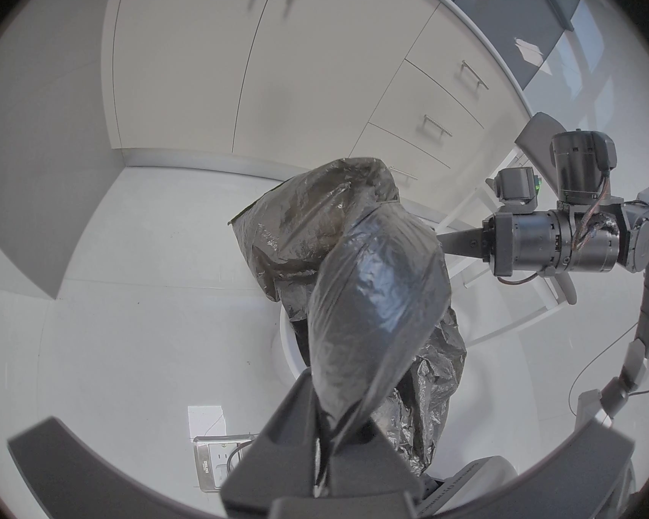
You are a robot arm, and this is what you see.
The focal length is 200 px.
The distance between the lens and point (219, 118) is 44 centimetres.
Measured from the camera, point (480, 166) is 72 centimetres away.
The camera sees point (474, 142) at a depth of 61 centimetres.
